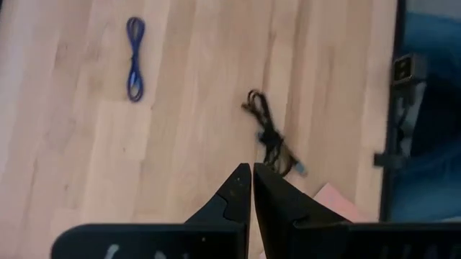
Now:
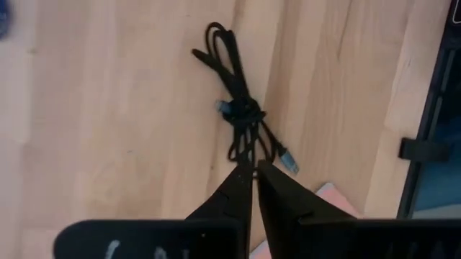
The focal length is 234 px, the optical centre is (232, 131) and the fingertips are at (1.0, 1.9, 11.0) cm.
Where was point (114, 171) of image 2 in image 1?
[192, 176]
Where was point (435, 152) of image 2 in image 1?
[398, 162]
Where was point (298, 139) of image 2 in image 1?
[306, 154]
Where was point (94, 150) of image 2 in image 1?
[181, 163]
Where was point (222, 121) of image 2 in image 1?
[259, 143]
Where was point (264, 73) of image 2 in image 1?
[282, 113]
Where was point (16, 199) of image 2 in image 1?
[135, 193]
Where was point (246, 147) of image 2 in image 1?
[273, 159]
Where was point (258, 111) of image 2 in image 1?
[280, 136]
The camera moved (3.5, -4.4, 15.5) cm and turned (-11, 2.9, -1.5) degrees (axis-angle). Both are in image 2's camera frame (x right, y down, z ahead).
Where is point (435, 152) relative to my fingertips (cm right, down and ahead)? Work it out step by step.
Match in image 1: (398, 162)
Lens distortion: small
Corrected for the turn = (398, 162) rotated by (11, -2.9, 1.5) degrees = (379, 121)
Disparity in x = 379 − 435 = -56 px
Pixels from centre = 379 − 232 = 147 px
Depth = (focal length × move right − pixels from centre × move ahead) ÷ disparity = (234 × 3.5 − 147 × 15.5) ÷ (-56) = (819 − 2278.5) ÷ (-56) = -1459.5 ÷ (-56) = 26.1 cm
Right of the camera ≈ 23.0 cm
Down from the camera ≈ 2.4 cm
Offset = (right, down, depth) − fingertips = (23.0, 2.4, 26.1) − (1.0, 1.9, 11.0) = (22.0, 0.5, 15.1) cm
Between the fingers? no
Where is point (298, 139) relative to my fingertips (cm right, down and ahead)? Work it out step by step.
Match in image 1: (306, 154)
Lens distortion: small
Corrected for the turn = (306, 154) rotated by (11, -2.9, 1.5) degrees = (293, 111)
Disparity in y = 111 − 139 = -28 px
Pixels from centre = 111 − 131 = -20 px
Depth = (focal length × move down − pixels from centre × move ahead) ÷ disparity = (234 × (-4.4) − (-20) × 15.5) ÷ (-28) = (-1029.6 − (-310)) ÷ (-28) = -719.6 ÷ (-28) = 25.7 cm
Right of the camera = (x − centre x) × depth ÷ focal length = (298 − 232) × 25.7 ÷ 234 = 7.2 cm
Down from the camera = (y − centre y) × depth ÷ focal length = (139 − 131) × 25.7 ÷ 234 = 0.9 cm
Offset = (right, down, depth) − fingertips = (7.2, 0.9, 25.7) − (1.0, 1.9, 11.0) = (6.2, -1.0, 14.7) cm
Between the fingers? no
